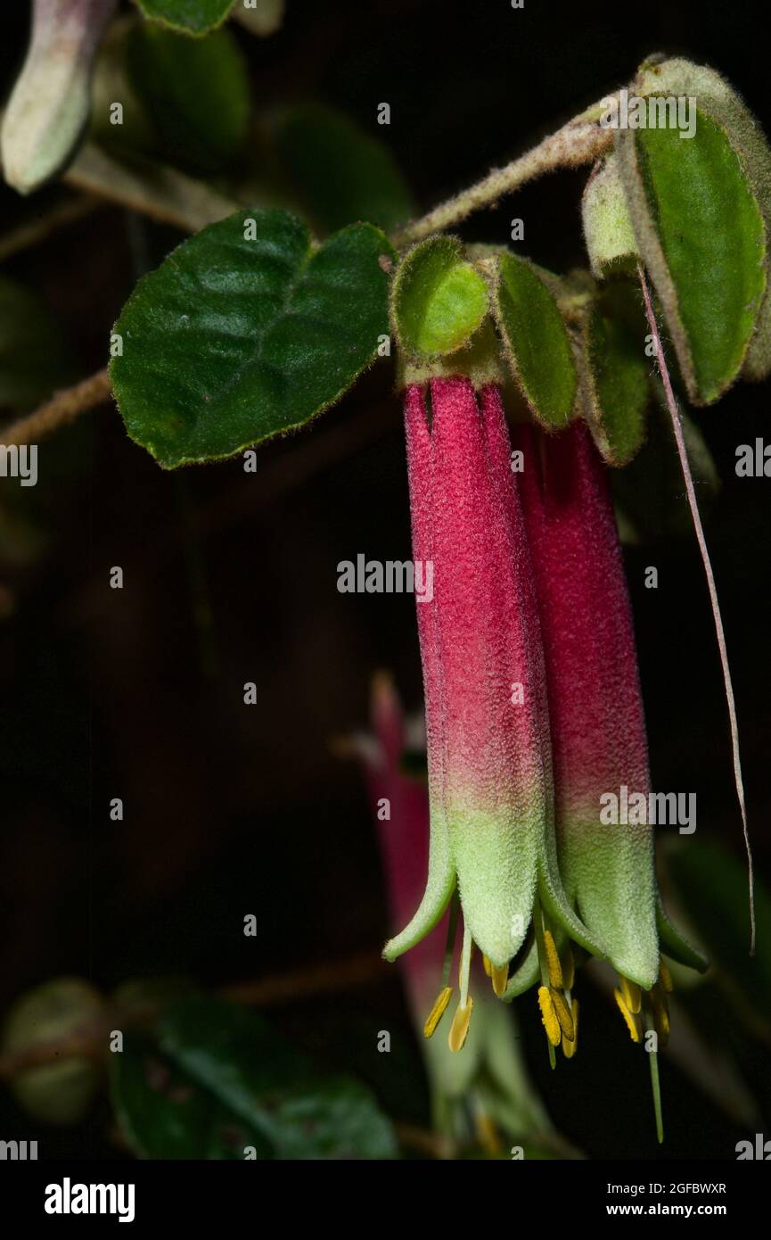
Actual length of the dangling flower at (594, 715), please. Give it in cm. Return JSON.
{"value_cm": 3.5}
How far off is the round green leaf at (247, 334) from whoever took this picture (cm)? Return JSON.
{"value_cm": 11.5}
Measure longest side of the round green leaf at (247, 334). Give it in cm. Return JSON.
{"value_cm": 1.8}
